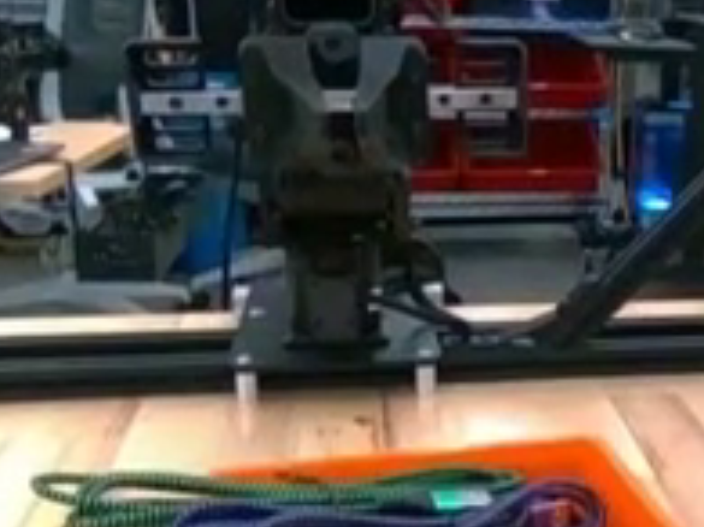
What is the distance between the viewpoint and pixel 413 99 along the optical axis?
0.583 m

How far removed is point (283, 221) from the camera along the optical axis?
28.86 inches

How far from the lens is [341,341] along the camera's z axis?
759mm

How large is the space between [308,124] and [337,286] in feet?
0.678

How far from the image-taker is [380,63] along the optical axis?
56.9 cm

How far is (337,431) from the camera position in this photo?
2.261 feet

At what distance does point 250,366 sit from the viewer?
0.745 m

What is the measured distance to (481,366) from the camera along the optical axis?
762 millimetres

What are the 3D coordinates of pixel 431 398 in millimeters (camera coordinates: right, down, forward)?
(49, 84, 737)

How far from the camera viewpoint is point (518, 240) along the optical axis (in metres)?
4.375

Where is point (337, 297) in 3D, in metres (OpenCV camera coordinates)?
(-0.006, 0.022, 0.750)

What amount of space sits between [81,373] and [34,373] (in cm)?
2.6

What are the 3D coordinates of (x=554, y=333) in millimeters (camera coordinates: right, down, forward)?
(130, 45, 765)

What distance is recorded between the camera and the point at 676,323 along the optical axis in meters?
0.804
